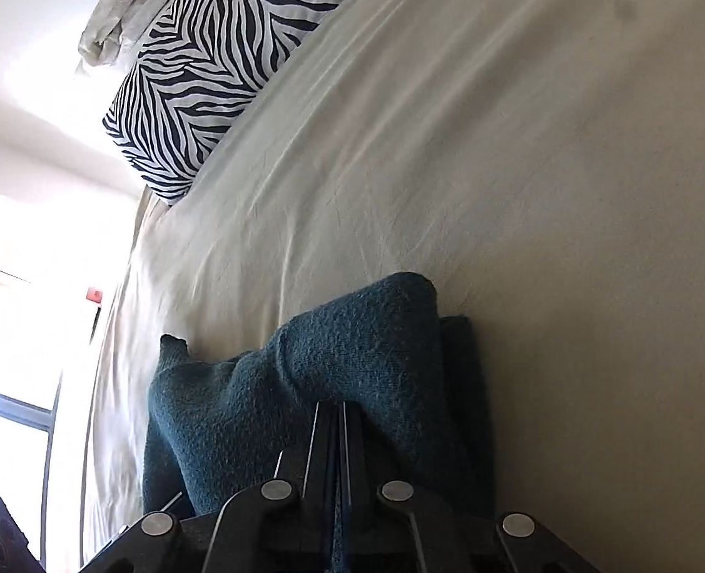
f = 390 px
Order the surface at x=81, y=335 and the surface at x=560, y=223 by distance to the camera: which is closest? Return JSON. Answer: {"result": "surface at x=560, y=223"}
How far is the surface at x=480, y=276 from the surface at x=73, y=255, in centimetres? Return JSON. Answer: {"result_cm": 258.6}
Say the depth of the surface at x=35, y=259. In centimetres, please. Return JSON. Answer: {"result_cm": 190.6}
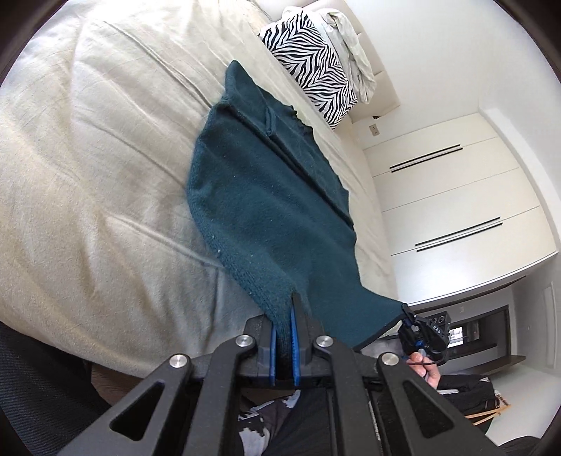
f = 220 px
Order the surface at x=368, y=160 and the surface at x=370, y=82 by distance to the camera: which is closest? Return JSON. Answer: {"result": "surface at x=370, y=82"}
How far is the surface at x=220, y=129 from the surface at x=285, y=407, in centimetres? Return JSON. Answer: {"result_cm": 48.9}
Say the depth of the surface at x=425, y=171. In centimetres, please. Return JSON. Answer: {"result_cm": 187.6}
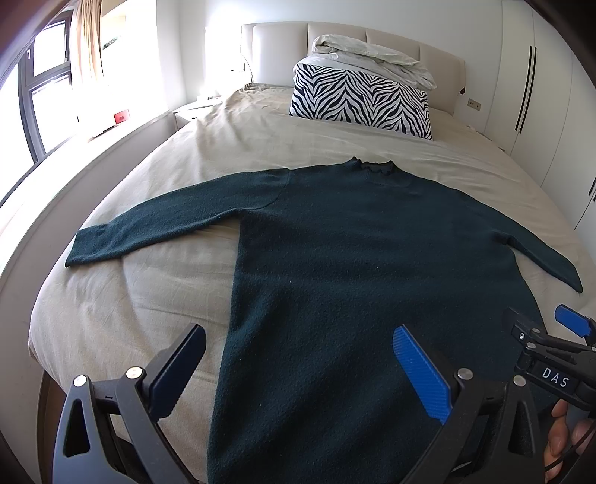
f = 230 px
Order the surface at x=310, y=112 and the surface at x=185, y=391 by distance to the camera: which is closest? Return JSON. Answer: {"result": "surface at x=185, y=391"}
How far is the surface at x=249, y=109 from the surface at x=227, y=181, in centimetres? Return JSON. Answer: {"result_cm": 67.1}
Say the depth of the surface at x=249, y=109. In centimetres, please. Return JSON. Answer: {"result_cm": 82.9}
